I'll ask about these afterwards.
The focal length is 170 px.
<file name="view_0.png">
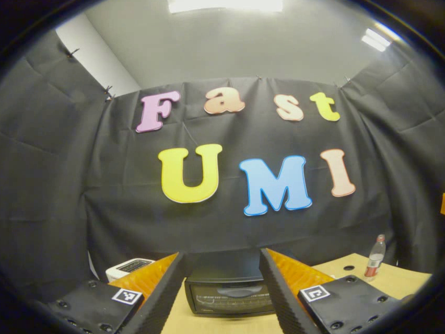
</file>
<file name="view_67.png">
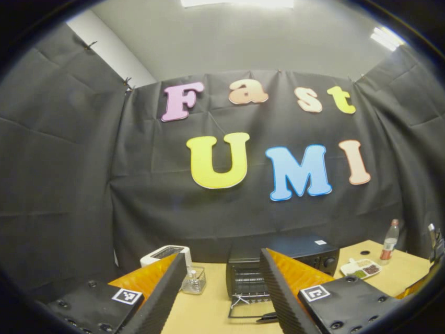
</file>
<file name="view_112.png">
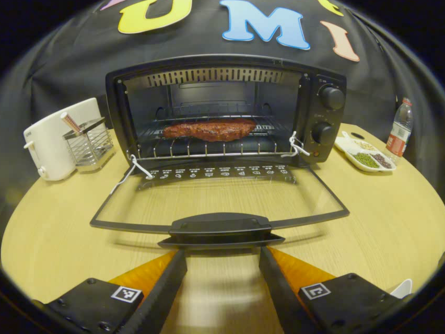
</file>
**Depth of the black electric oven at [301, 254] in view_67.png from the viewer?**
394 millimeters.

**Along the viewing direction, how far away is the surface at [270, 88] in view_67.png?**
1076 millimeters.

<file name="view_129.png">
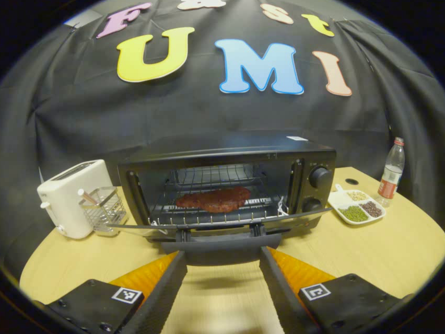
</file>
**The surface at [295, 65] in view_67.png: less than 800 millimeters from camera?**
No.

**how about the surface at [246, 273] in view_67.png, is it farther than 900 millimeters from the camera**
No.

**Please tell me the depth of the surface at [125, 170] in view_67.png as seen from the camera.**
920 millimeters.

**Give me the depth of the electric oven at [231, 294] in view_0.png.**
337 millimeters.

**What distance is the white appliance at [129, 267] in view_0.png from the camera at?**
468 millimeters.

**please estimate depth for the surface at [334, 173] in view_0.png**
825 millimeters.

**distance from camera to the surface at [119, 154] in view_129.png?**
590 millimeters.

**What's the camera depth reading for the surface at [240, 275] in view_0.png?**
388 millimeters.

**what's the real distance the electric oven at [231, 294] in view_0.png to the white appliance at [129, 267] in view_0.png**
421 millimeters.

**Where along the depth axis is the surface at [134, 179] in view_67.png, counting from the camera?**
910 millimeters.

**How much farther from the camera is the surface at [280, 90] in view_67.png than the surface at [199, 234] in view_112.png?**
924 millimeters.

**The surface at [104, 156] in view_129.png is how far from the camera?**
578 millimeters.

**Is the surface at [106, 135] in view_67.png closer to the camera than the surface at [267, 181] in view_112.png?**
No.

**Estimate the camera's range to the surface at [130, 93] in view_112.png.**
206 millimeters.

